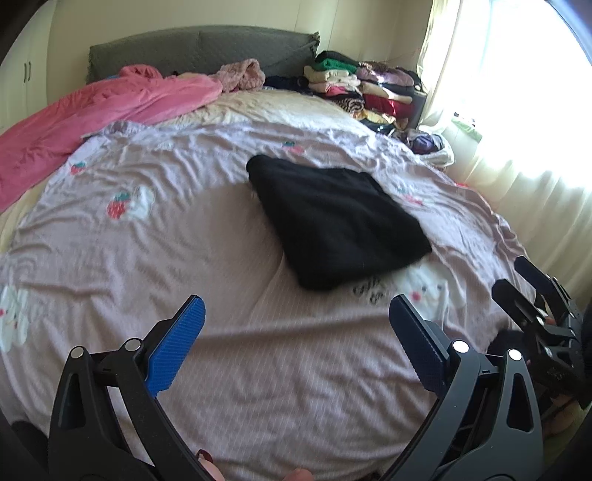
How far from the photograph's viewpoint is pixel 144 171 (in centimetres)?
34.5

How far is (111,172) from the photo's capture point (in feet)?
1.119

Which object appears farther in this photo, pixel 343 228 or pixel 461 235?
pixel 461 235

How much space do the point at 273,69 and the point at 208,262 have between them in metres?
1.992

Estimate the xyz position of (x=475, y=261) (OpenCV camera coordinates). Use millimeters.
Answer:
(318, 45, 311)

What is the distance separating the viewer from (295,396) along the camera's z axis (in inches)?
6.20

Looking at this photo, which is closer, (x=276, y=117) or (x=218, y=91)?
(x=276, y=117)

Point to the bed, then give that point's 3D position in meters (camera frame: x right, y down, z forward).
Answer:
[259, 370], at (-0.031, 0.114, 0.168)

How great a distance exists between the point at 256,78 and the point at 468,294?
1.716 metres

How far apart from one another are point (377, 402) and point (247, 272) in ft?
0.626

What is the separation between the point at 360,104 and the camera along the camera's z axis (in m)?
1.482

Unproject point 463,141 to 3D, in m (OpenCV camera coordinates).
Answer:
(1.339, -0.756, 1.338)

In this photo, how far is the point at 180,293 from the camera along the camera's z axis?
204mm

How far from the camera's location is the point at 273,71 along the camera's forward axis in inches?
62.85

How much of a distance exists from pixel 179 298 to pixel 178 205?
161 mm

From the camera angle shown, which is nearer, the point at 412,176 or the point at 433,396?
the point at 433,396

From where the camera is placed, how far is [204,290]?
214mm

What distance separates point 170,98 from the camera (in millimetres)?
699
